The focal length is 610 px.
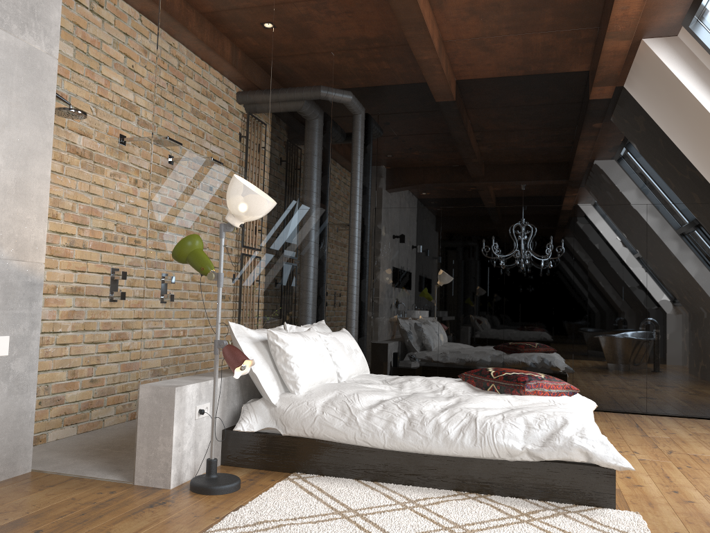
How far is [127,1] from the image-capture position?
4585 mm

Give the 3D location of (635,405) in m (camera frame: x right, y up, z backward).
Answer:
(2.66, -1.32, -5.83)

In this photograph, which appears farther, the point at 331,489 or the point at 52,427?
the point at 52,427

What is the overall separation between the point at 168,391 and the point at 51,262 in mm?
1482

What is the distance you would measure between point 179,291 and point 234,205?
0.70 meters

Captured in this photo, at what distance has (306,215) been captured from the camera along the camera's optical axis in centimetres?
532

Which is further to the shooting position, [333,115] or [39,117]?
[333,115]

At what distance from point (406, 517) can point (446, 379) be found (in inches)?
71.3

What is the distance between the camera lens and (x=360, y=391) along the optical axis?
12.0 ft

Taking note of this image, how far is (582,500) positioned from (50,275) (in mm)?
3357

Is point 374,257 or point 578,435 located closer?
point 578,435

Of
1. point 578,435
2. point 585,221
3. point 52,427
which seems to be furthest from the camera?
point 585,221

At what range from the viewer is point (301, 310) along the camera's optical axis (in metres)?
5.26

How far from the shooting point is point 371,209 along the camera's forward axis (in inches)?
264

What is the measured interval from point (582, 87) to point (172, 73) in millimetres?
4393

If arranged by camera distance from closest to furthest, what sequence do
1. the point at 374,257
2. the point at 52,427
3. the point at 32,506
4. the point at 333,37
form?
the point at 32,506 < the point at 52,427 < the point at 333,37 < the point at 374,257

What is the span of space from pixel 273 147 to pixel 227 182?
2.64ft

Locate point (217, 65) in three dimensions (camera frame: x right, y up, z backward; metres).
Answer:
(-0.85, 1.25, -3.82)

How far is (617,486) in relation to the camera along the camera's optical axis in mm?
3330

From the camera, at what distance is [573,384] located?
6002 millimetres

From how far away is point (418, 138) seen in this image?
6.62 meters

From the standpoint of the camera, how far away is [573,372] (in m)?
6.01

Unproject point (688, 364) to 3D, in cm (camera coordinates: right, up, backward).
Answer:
(311, -91, -573)
